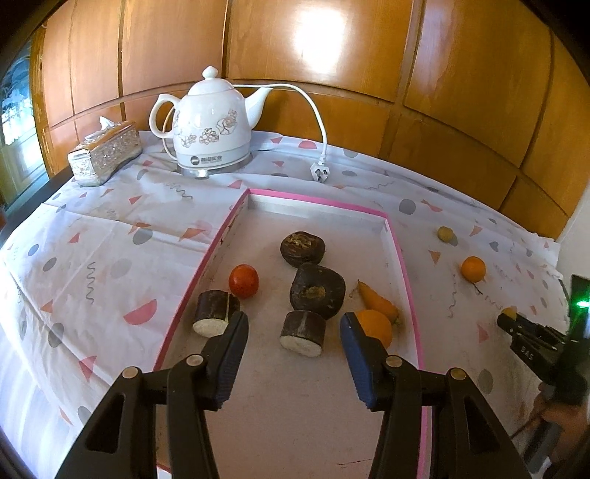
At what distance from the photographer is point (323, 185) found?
320 mm

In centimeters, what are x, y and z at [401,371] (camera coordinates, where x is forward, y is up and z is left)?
(6.7, -4.1, -3.9)

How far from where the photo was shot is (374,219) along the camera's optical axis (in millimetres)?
272

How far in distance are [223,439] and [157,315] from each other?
0.121 m

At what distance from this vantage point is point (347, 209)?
0.274 m

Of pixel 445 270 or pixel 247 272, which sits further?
pixel 445 270

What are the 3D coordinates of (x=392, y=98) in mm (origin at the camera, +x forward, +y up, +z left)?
(341, 319, -201)

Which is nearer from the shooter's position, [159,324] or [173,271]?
[159,324]

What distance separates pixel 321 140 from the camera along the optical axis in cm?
44.5

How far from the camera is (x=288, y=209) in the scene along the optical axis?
28.3 centimetres

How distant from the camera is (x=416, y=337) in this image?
155 mm

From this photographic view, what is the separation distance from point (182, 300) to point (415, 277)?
0.248 metres

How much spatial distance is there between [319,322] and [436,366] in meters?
0.130

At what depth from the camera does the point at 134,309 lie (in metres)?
0.173

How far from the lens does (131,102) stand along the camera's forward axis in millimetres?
421

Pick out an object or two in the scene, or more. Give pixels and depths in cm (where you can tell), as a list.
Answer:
- carrot [377, 301]: 19.1 cm
- silver tissue box [105, 153]
- wooden panel wall [332, 55]
- red fruit [243, 280]: 18.1 cm
- orange [374, 325]: 15.2 cm
- white teapot kettle [212, 125]: 29.8 cm

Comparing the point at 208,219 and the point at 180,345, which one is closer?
the point at 180,345

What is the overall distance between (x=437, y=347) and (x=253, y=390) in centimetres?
17.7
